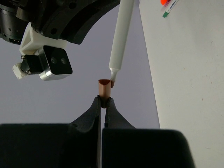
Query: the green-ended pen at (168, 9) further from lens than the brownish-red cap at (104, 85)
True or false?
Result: true
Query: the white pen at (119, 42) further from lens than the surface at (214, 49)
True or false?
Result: false
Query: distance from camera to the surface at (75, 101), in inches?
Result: 27.1 inches
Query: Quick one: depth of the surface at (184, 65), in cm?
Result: 41.8 centimeters
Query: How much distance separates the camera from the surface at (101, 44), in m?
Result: 0.763 meters
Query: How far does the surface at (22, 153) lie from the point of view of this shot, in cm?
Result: 3.0 centimeters
